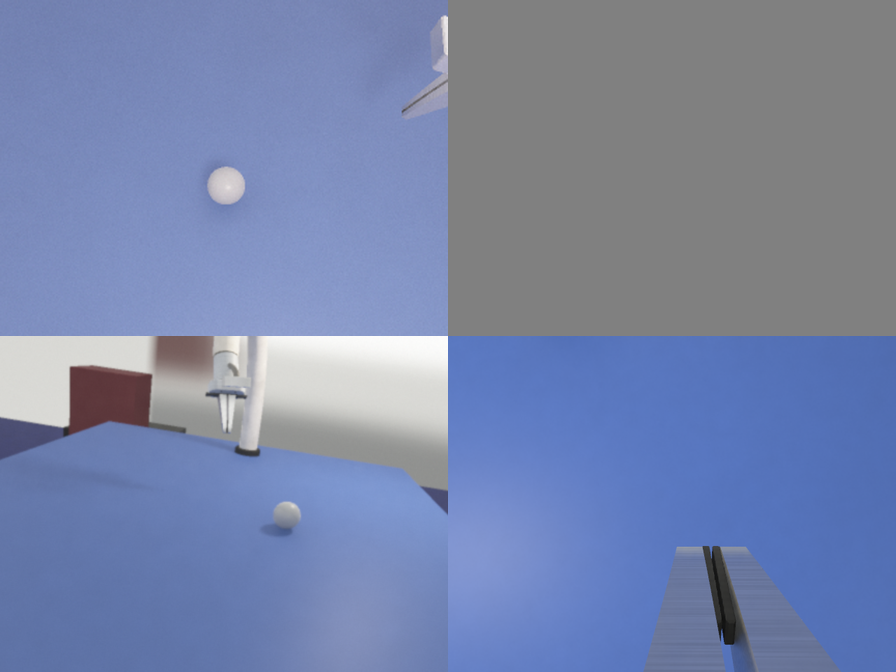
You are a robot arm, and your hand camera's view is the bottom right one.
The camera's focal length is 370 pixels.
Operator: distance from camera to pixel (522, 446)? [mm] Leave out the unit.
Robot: 264
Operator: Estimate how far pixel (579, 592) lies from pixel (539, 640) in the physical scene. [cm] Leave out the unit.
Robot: 4.2
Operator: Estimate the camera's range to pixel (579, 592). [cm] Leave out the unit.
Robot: 25.2
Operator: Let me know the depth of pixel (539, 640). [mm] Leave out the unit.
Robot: 251
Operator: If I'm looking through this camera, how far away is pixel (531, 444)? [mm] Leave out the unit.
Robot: 264
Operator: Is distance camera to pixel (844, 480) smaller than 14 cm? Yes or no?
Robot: No.
